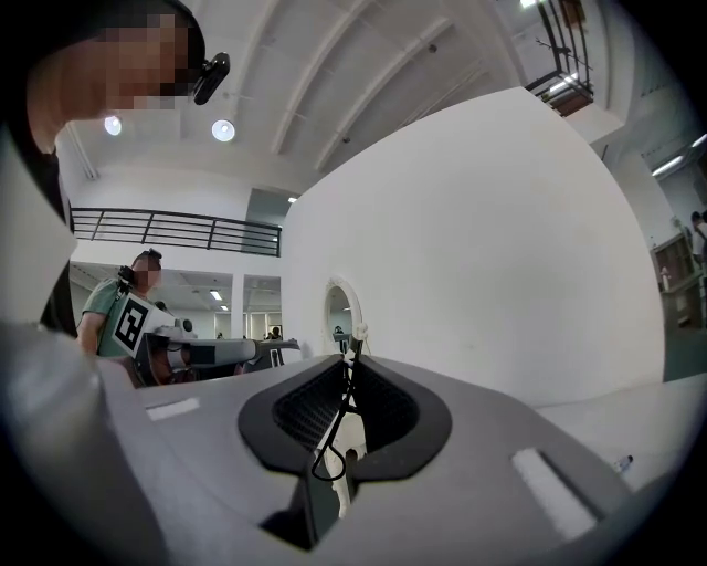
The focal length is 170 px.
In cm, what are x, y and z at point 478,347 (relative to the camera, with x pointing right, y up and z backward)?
(49.7, -27.7, -54.5)

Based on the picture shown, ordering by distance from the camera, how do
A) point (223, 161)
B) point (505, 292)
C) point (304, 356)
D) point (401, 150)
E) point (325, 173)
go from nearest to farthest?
point (505, 292), point (401, 150), point (304, 356), point (223, 161), point (325, 173)

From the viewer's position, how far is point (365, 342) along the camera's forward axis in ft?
3.567

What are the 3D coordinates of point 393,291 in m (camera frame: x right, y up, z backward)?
(0.228, -0.075, -0.933)

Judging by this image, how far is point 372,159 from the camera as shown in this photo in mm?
1151

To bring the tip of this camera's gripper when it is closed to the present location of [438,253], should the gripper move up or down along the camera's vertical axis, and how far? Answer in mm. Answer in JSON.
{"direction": "up", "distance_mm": 167}

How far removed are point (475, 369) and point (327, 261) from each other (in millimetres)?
1415

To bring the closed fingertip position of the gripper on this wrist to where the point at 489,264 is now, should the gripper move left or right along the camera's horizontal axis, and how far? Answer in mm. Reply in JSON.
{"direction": "right", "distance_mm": 535}

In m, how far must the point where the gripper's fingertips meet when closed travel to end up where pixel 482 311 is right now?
0.683

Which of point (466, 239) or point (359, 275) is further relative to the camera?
point (359, 275)

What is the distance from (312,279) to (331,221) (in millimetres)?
696

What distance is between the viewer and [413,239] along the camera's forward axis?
0.843 m

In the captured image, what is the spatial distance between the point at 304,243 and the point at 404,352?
74.67 inches

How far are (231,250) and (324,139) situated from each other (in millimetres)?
3963

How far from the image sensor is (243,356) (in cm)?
16.0

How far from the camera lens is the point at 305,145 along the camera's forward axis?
406.2 centimetres

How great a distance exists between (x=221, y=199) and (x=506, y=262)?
16.465ft

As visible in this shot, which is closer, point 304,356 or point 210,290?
point 304,356

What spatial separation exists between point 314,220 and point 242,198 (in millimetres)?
3060

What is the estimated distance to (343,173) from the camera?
1.507 meters

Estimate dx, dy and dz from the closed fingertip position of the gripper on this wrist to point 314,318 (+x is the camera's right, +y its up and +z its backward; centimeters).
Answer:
(-42.8, -39.6, -167.4)

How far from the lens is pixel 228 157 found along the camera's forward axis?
338.1 centimetres

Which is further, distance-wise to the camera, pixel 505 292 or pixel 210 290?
pixel 210 290

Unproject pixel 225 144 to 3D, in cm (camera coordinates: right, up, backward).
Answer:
(-366.0, 383.5, -328.1)

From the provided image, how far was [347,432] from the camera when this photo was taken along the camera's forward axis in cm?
65.6

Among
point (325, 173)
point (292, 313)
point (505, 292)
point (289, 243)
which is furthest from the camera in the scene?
point (325, 173)

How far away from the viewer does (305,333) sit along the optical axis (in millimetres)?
1974
